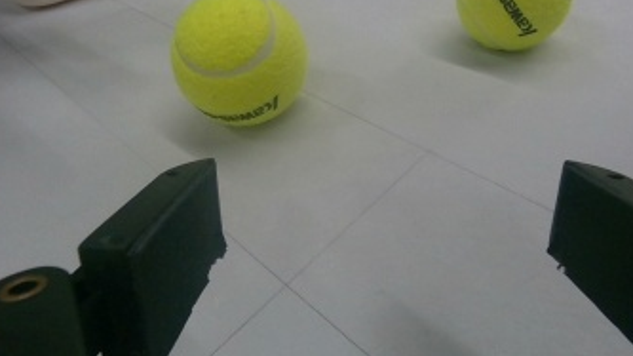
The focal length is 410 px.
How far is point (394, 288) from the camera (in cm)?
15.0
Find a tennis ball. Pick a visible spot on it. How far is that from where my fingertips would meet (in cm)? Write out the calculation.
Where the fingertips would meet: at (379, 185), depth ≈ 11.2 cm
Tennis ball: at (240, 58), depth ≈ 18.0 cm
Ahead = object depth − fingertip depth = 18.0 − 11.2 = 6.8 cm
Right of the fingertips ≈ -5.5 cm
Down from the fingertips ≈ -5.2 cm
Distance = √(ahead² + right² + down²) = √(6.8² + (-5.5)² + (-5.2)²) = 10.2 cm
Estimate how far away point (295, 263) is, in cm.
16.0
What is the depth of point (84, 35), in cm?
31.9
